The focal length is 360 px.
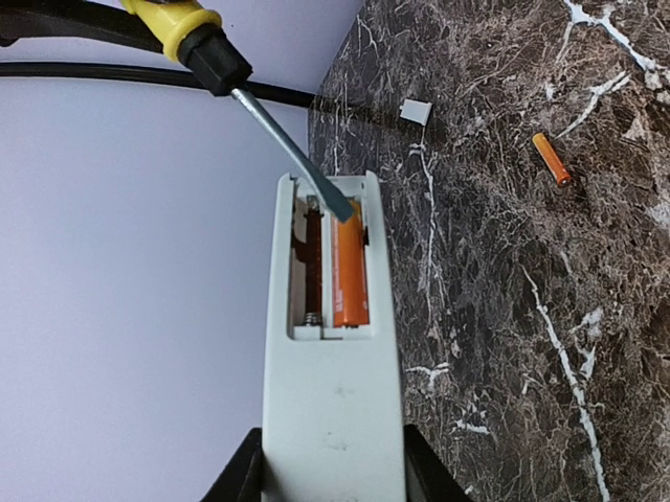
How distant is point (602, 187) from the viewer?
6.85 inches

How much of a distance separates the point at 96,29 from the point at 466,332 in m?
0.309

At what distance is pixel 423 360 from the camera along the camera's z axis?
334 millimetres

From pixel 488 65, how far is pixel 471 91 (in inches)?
1.23

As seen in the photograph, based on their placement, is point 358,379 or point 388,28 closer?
point 358,379

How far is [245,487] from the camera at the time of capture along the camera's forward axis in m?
0.065

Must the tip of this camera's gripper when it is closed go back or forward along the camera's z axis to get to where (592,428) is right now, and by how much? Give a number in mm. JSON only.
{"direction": "forward", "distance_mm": 66}

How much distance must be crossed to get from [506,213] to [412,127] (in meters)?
0.183

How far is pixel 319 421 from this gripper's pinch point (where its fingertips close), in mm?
18

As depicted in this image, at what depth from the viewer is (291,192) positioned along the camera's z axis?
0.119 meters

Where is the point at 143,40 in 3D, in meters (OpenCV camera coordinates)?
(-0.055, -0.064, 0.086)

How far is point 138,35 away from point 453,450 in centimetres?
34.8

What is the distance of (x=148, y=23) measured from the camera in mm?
78

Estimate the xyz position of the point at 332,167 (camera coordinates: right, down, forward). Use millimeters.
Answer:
(11, -151, 628)

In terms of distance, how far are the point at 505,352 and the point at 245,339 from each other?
0.485m

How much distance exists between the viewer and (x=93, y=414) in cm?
48.1

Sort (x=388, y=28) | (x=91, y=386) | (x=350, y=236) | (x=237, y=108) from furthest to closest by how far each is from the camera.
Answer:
(x=237, y=108) → (x=91, y=386) → (x=388, y=28) → (x=350, y=236)

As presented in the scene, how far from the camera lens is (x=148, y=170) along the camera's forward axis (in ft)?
2.216

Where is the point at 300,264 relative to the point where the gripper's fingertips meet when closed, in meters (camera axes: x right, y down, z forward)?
(-0.010, -0.050, 0.016)

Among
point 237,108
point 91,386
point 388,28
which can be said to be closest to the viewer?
point 388,28

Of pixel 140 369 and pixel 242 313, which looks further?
pixel 242 313

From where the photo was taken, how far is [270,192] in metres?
0.755

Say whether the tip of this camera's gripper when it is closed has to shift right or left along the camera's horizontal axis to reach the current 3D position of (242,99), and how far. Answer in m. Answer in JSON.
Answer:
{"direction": "left", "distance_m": 0.025}

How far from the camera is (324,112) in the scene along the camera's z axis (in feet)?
2.333

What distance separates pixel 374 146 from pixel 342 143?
0.405 ft

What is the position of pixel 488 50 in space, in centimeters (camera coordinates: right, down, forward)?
(14.9, -18.5, 27.1)

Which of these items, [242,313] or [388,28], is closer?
[388,28]
